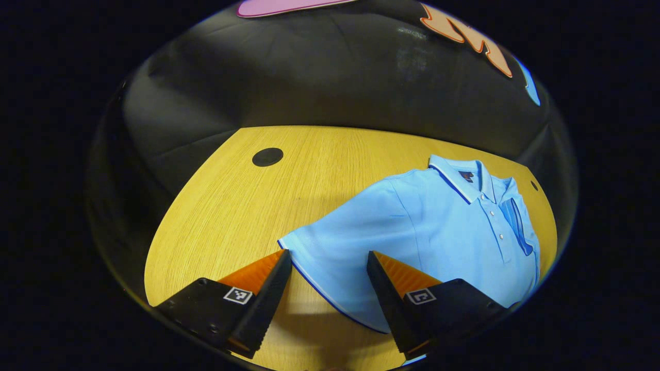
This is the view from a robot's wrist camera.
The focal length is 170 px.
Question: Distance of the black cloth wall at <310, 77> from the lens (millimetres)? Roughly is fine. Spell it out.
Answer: Two hundred thirty-seven millimetres

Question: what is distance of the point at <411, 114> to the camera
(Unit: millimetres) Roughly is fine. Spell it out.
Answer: Two hundred seventy-six millimetres

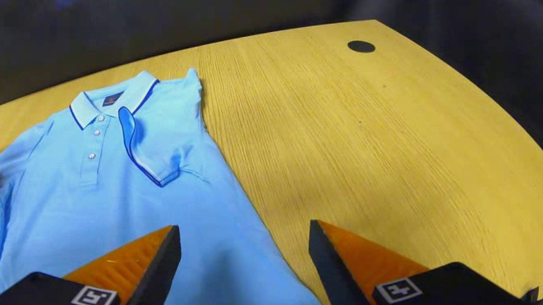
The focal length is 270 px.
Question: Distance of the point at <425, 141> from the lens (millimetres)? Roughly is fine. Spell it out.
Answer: Two hundred ninety-four millimetres

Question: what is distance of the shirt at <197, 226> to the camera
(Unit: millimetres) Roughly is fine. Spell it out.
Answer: Two hundred thirty-five millimetres

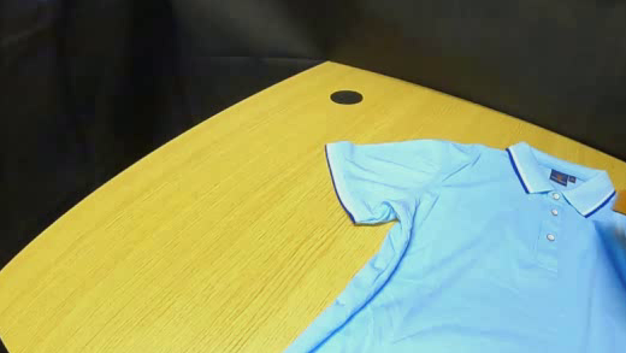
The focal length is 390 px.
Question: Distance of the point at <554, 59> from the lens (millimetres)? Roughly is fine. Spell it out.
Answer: Four hundred eighty-three millimetres

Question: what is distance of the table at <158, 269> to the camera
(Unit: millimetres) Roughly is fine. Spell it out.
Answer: Three hundred seventy millimetres

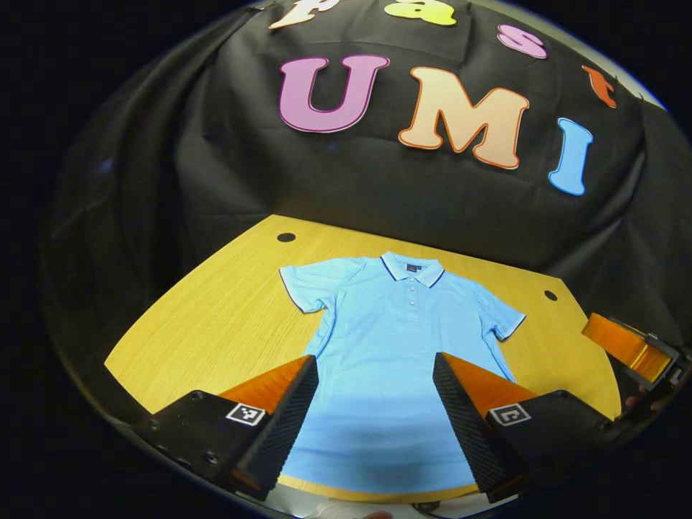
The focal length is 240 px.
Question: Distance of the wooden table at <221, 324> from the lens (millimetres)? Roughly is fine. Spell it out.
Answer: Three hundred sixty-eight millimetres

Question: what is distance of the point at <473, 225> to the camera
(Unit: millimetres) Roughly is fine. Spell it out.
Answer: Five hundred eighty-four millimetres

